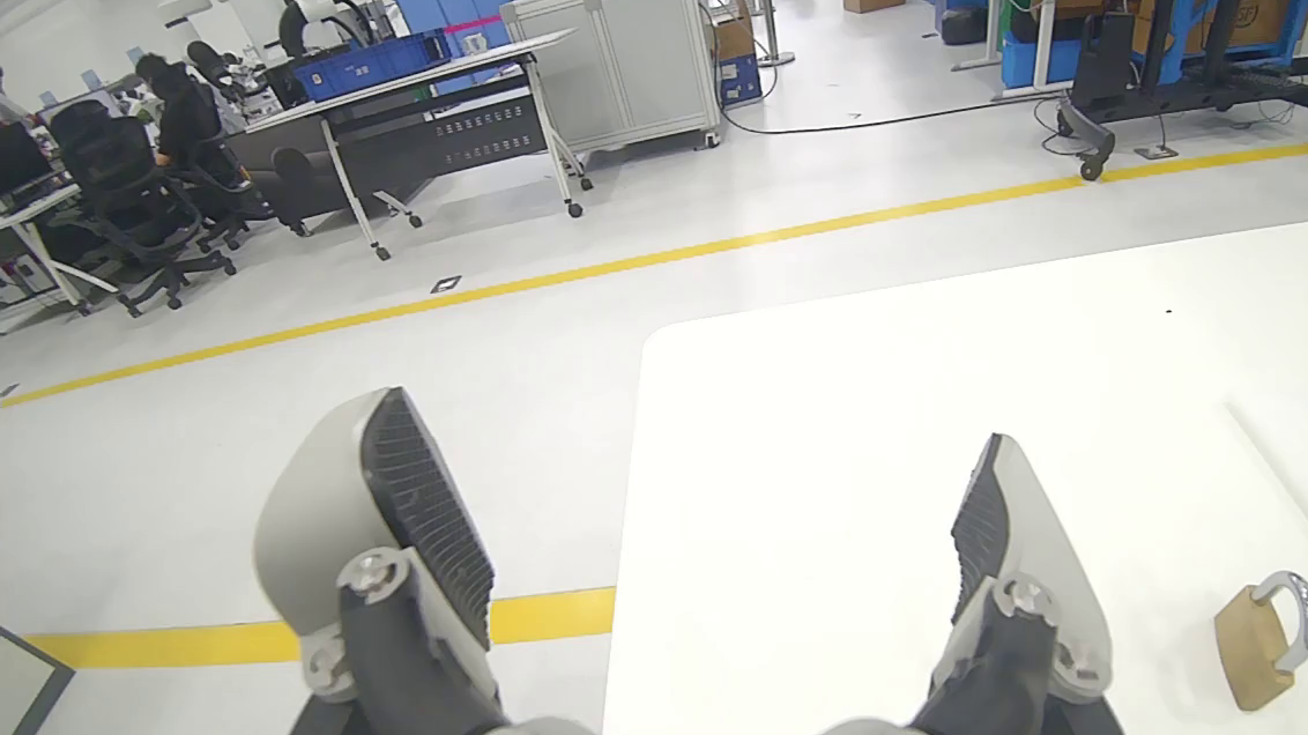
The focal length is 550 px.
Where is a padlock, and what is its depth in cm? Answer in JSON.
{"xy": [1261, 662], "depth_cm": 21.4}
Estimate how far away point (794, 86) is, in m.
3.734
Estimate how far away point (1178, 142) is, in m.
2.114
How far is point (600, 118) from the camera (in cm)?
306.6
